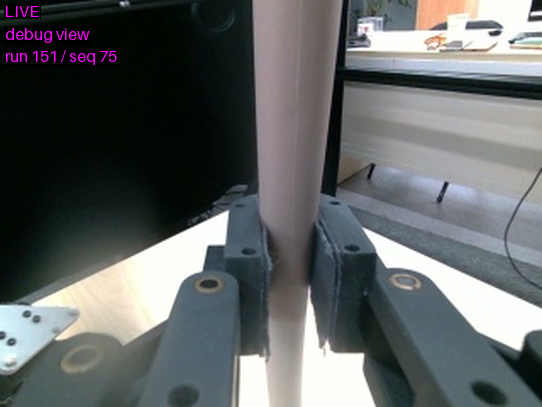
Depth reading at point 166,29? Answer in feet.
4.3 feet
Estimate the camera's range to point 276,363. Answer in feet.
0.4 feet
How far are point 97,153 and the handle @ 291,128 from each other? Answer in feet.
4.5 feet
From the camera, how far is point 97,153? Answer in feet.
4.2 feet
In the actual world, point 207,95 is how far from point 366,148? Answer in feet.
2.5 feet
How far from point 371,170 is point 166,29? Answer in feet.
4.4 feet
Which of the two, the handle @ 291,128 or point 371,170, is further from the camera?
point 371,170
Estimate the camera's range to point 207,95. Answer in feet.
5.0 feet
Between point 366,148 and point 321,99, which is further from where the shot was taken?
point 366,148
